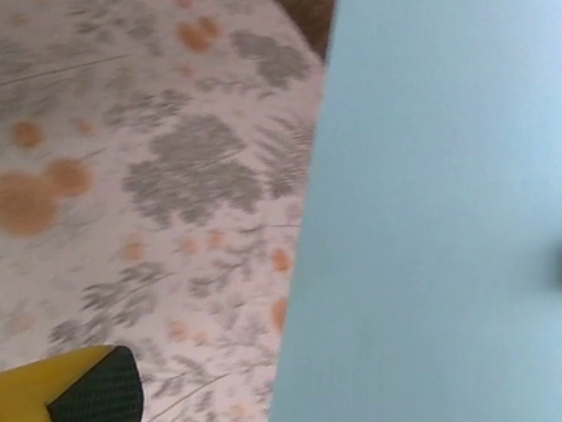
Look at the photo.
Relative to the spot at pixel <42, 87>, the spot at pixel <164, 72> is further back by 10.0 centimetres.
Relative to the spot at pixel <443, 35>, the spot at pixel <476, 394> is further back by 3.1 centimetres.
Relative to the spot at pixel <348, 66>, the spot at pixel <322, 358> is further back by 3.3 centimetres.
